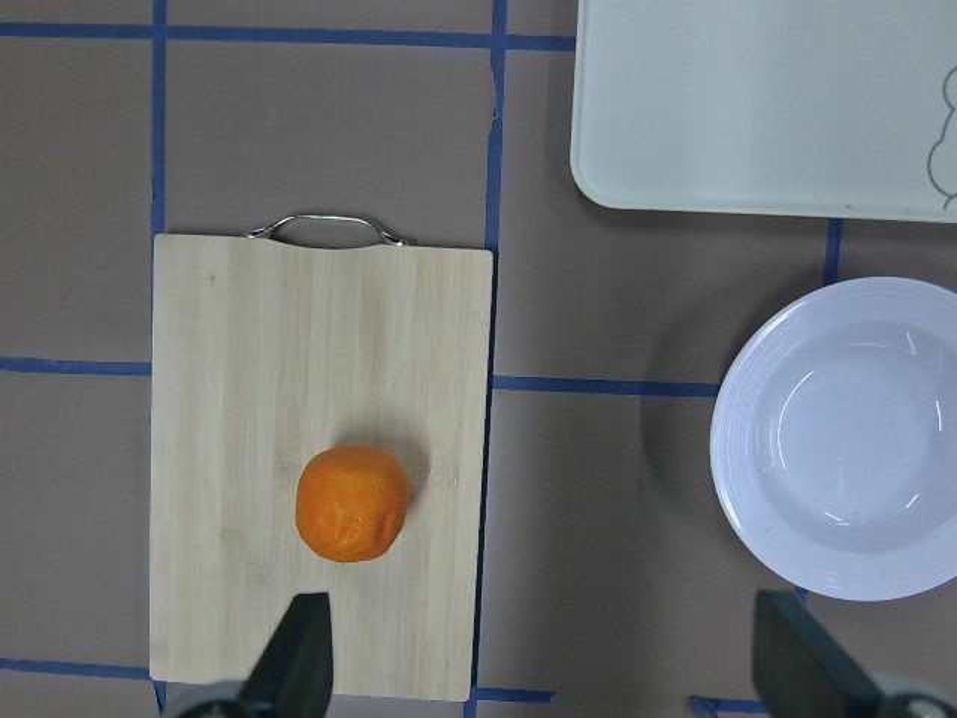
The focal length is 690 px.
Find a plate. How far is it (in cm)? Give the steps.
Position in the image: (835, 419)
Endpoints: (833, 286), (833, 596)
Apparent size = 596 - 286 = 310 px
Real size ≈ 21.4 cm
Distance = focal length × real size / apparent size = 690 × 21.4 / 310 = 47.6 cm
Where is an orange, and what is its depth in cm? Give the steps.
Position in the image: (353, 486)
Endpoints: (352, 446), (352, 561)
Apparent size = 561 - 446 = 115 px
Real size ≈ 7.4 cm
Distance = focal length × real size / apparent size = 690 × 7.4 / 115 = 44.4 cm
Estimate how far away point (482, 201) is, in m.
0.490
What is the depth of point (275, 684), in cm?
11.3
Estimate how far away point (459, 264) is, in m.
0.481
